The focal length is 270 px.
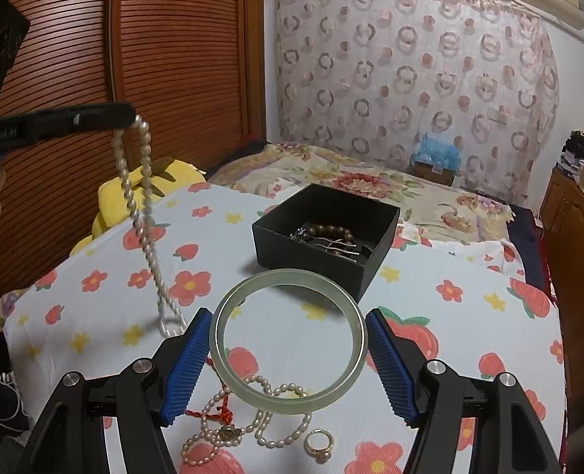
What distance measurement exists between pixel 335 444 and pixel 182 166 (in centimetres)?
81.8

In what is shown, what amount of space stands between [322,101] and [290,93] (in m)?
0.311

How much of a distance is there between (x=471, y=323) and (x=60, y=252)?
1.113 meters

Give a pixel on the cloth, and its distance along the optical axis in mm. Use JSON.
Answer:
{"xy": [442, 266], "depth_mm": 299}

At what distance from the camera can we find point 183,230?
1.250 ft

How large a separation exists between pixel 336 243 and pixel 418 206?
2.906ft

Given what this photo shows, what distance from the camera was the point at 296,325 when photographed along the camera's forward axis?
9.52 inches

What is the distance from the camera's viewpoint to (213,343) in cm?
10.6

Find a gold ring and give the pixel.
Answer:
(319, 445)

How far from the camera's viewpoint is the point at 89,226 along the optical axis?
2.545 ft

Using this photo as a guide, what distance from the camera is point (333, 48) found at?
169.3 centimetres

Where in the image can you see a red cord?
[222,408]

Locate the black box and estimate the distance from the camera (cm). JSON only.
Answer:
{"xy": [291, 219], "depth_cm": 34.4}

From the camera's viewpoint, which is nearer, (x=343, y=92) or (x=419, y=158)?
(x=419, y=158)

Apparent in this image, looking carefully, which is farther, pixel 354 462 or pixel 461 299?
pixel 461 299

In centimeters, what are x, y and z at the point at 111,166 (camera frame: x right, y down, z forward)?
(-67.0, -27.1, 79.9)

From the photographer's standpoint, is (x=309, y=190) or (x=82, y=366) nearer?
(x=82, y=366)

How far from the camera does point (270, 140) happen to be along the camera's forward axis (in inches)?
95.29

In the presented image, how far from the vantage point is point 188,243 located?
0.354 meters

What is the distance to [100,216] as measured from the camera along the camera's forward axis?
588mm

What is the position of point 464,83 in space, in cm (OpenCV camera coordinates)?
(123.0, -111.4, 136.1)

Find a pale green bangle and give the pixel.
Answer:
[228, 301]
